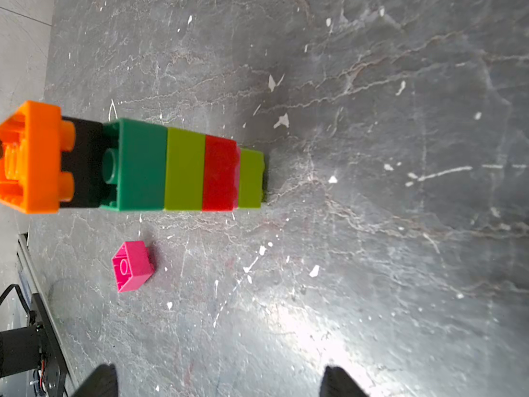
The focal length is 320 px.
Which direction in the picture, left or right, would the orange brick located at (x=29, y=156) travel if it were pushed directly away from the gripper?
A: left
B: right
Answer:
A
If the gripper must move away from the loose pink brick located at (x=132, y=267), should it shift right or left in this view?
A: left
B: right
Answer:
B
